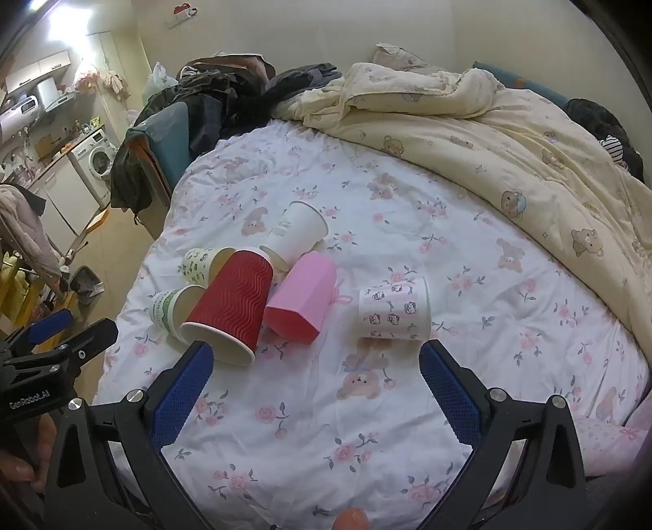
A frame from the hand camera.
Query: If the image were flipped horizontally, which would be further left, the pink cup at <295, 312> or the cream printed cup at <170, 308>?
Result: the pink cup
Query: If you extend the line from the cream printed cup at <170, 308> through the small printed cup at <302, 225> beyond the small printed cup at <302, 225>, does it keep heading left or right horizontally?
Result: right
